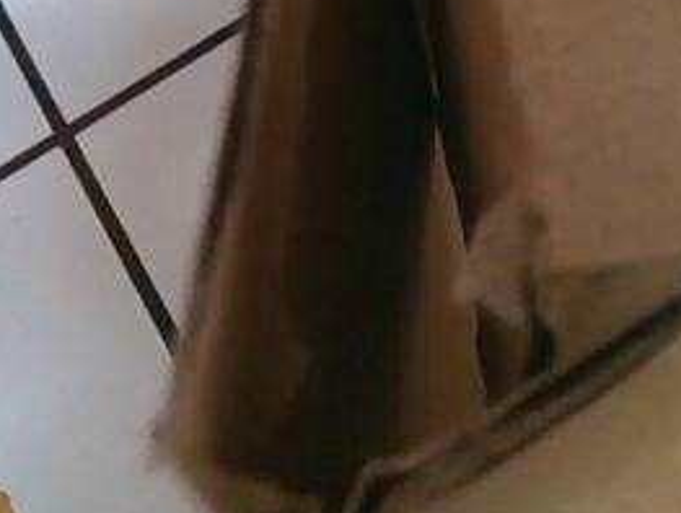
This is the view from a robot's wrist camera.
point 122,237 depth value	0.229 m.
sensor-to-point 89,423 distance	0.215 m.
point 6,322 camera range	0.227 m.
